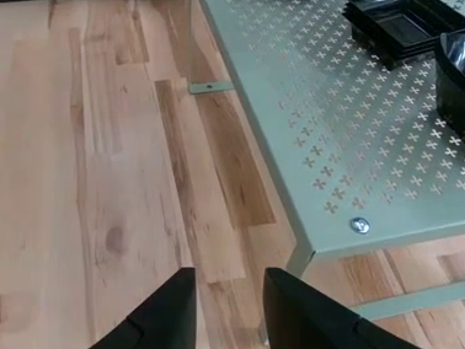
The gripper-frame move from the fingertips to the black plate located at x=409, y=17 is 14.4 centimeters right, 8.9 centimeters up and 22.5 centimeters forward.
